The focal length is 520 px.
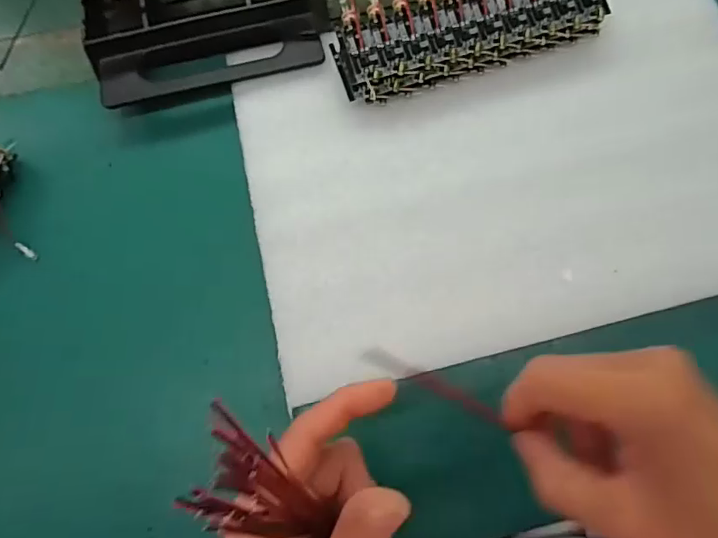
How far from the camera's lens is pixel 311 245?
0.955 ft

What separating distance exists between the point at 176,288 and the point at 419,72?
0.730 ft

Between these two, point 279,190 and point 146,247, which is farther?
point 146,247

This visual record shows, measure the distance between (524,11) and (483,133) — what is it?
8.0 centimetres

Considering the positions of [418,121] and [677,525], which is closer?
[677,525]

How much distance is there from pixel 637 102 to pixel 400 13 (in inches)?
6.02

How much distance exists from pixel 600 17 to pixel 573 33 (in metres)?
0.02

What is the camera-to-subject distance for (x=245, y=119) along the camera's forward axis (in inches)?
12.40

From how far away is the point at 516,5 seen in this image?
29.9 centimetres

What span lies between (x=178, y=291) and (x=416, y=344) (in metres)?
0.19

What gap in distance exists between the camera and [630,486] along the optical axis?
0.546 feet

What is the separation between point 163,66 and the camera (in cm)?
32.6

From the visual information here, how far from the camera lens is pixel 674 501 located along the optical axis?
16.0 centimetres

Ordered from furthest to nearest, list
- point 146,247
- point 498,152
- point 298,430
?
point 146,247, point 498,152, point 298,430

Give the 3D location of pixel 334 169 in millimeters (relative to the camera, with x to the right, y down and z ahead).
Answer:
(-14, -59, 301)

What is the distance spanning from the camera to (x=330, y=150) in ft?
1.00

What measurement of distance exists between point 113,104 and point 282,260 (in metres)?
0.14

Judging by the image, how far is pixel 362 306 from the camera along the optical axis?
283 millimetres

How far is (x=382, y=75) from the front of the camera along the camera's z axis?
0.30m

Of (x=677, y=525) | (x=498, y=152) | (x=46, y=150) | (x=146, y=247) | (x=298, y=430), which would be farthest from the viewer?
(x=146, y=247)

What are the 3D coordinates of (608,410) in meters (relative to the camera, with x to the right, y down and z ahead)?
(0.080, 0.045, 0.164)

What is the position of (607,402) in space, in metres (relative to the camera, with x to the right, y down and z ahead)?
(0.080, 0.042, 0.165)

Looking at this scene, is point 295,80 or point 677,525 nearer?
point 677,525
